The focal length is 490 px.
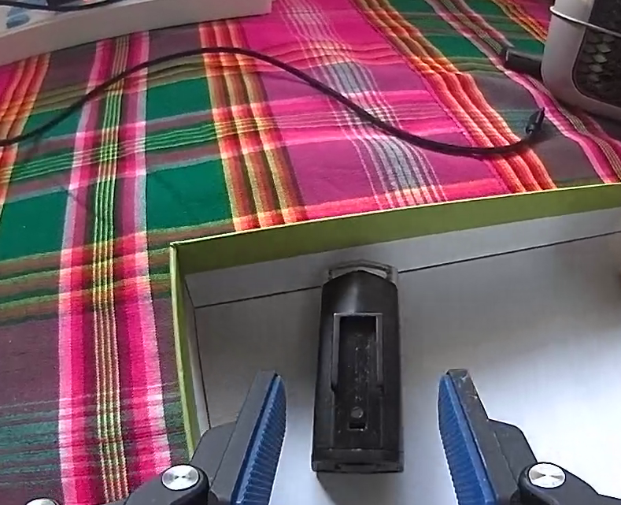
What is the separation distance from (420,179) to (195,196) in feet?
0.330

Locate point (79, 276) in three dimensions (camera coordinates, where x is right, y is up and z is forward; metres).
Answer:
(-0.093, -0.009, 0.178)

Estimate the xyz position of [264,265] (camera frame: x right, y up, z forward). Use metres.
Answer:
(-0.015, -0.004, 0.161)

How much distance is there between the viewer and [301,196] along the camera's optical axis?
0.674 feet

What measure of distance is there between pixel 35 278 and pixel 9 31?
22.5 centimetres

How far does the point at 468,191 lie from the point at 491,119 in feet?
0.233

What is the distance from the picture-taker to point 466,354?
0.161 meters

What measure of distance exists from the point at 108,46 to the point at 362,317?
276mm

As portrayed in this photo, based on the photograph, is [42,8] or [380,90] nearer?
[380,90]

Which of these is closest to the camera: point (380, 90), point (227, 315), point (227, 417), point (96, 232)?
point (227, 417)

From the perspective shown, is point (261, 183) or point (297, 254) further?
point (261, 183)

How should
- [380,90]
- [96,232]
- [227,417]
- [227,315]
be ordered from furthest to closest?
[380,90] > [96,232] > [227,315] > [227,417]

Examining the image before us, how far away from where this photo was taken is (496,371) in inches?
6.17

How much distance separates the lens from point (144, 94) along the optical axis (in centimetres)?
25.7

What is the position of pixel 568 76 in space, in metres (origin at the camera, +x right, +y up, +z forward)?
(0.154, 0.108, 0.251)

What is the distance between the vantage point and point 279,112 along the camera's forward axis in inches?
9.71

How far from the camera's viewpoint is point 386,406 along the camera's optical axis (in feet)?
0.425

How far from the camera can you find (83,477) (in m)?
0.131

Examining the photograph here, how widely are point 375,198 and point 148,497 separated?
0.527 ft

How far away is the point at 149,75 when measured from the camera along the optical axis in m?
0.270

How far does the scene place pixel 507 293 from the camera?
0.178m

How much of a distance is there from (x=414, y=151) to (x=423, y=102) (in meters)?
0.053

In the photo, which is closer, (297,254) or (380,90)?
(297,254)
